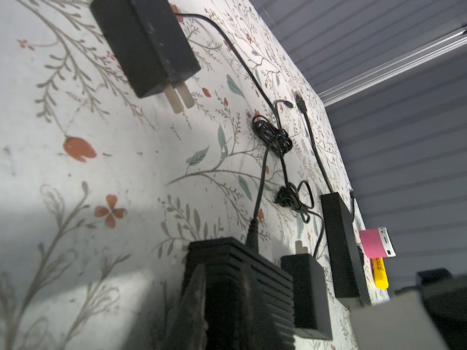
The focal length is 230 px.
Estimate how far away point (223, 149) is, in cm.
17.7
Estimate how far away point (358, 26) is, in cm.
55.2
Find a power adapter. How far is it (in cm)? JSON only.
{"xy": [132, 11], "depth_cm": 10.5}
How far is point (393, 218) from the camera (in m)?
0.671
